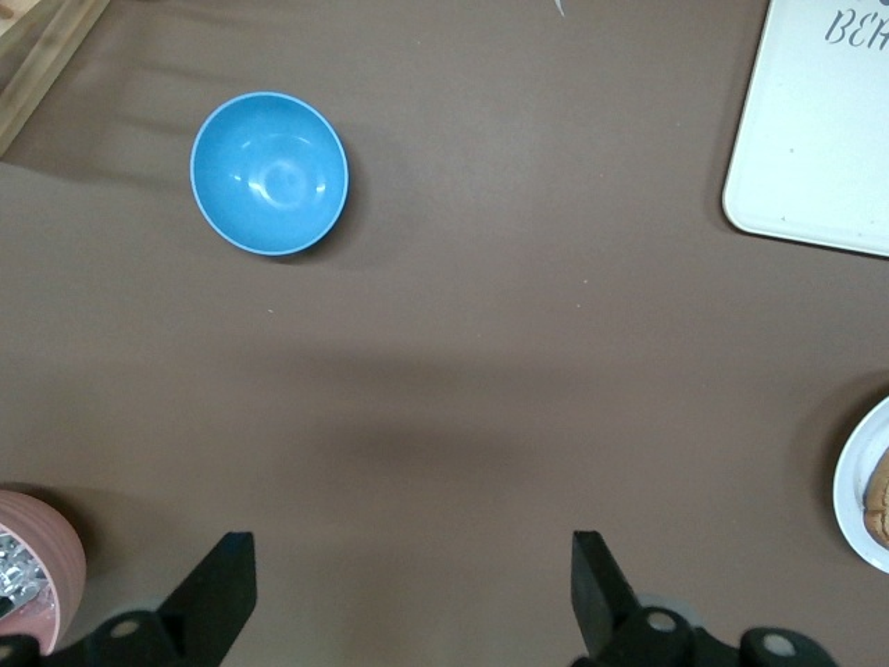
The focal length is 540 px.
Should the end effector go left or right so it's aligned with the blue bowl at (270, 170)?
My answer: left.
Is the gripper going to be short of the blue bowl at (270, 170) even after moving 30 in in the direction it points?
no
